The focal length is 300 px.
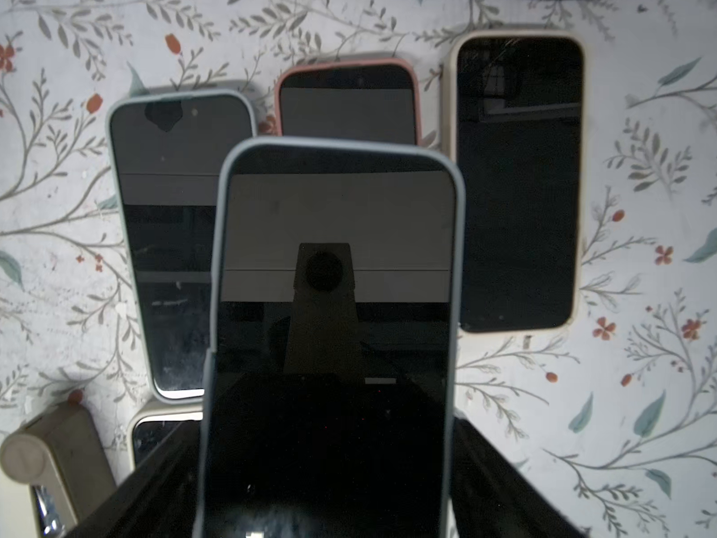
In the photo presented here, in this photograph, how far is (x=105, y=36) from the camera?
14.2 cm

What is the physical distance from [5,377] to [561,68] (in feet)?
1.134

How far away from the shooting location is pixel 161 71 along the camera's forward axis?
5.83 inches

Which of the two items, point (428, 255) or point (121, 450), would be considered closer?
point (428, 255)

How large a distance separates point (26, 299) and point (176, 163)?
0.354ft

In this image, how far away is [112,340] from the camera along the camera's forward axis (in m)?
0.156

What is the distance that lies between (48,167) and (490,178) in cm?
24.0

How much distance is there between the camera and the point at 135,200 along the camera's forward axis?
0.483 ft

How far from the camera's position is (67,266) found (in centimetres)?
14.9

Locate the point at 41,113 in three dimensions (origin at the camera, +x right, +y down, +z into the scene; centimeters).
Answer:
(-16.5, -7.5, 14.0)

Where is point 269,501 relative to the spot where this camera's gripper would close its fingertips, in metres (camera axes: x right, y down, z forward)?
(-0.015, 0.006, -0.019)

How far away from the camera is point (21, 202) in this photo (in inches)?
5.60

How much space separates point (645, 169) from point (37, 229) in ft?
1.140

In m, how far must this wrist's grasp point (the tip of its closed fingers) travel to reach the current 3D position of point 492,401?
0.139

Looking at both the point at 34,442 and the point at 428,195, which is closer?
the point at 428,195

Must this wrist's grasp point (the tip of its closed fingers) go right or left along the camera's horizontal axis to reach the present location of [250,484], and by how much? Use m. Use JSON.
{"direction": "left", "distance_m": 0.020}

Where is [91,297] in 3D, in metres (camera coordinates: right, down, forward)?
(-0.147, 0.014, 0.152)

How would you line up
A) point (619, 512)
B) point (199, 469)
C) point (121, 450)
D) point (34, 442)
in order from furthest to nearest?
point (619, 512) → point (121, 450) → point (34, 442) → point (199, 469)

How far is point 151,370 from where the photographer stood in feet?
0.509

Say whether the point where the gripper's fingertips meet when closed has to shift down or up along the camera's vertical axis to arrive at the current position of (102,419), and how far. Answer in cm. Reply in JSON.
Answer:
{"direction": "down", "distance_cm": 3.1}

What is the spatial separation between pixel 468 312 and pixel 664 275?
0.131 meters

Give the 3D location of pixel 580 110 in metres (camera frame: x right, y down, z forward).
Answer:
(0.123, -0.083, 0.180)

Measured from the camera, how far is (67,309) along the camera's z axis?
5.94 inches

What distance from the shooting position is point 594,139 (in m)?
0.190

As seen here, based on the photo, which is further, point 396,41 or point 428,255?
point 396,41

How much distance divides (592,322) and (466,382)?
0.284ft

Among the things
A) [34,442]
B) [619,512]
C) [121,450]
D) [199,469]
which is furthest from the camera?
[619,512]
